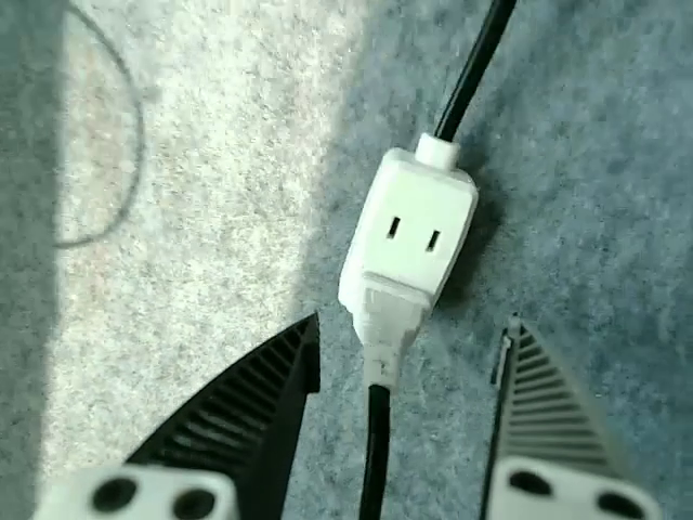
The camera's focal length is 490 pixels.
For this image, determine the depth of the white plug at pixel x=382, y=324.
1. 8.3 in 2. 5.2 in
2
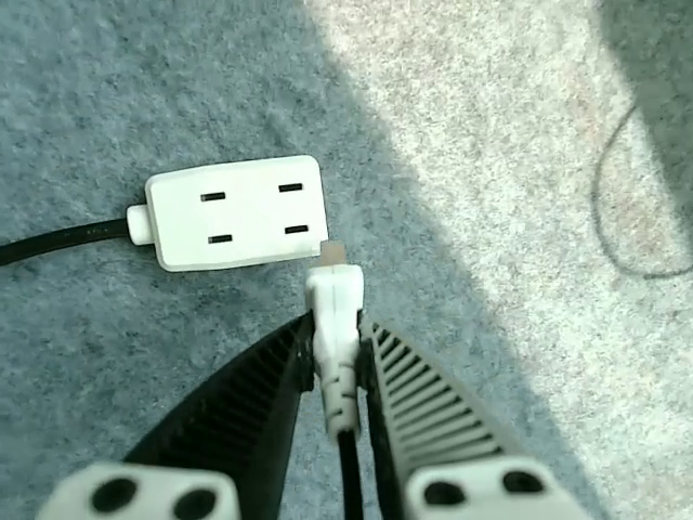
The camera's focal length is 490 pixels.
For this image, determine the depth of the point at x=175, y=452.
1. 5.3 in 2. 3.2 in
2
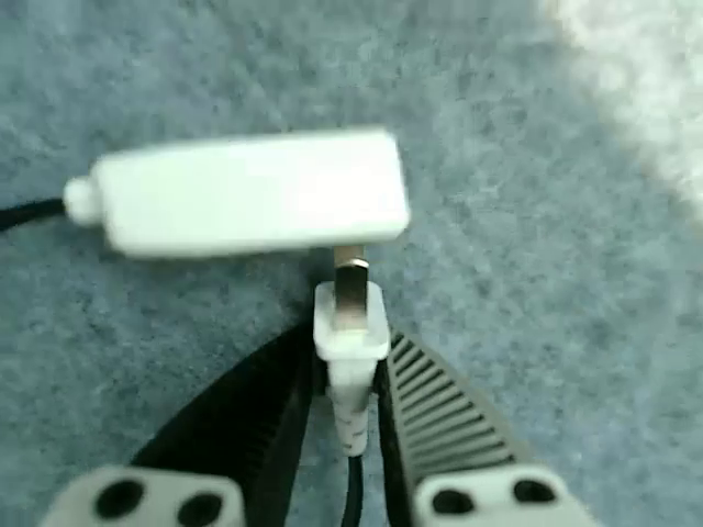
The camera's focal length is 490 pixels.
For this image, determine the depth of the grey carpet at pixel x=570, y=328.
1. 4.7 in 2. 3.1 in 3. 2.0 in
1
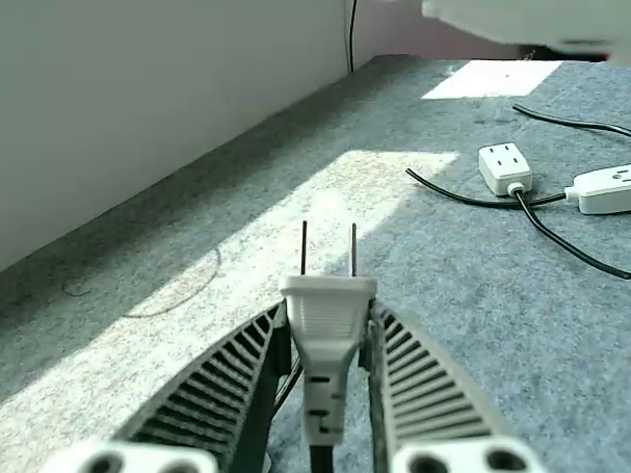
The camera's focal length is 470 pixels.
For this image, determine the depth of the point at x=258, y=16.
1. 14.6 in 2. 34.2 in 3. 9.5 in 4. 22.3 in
4
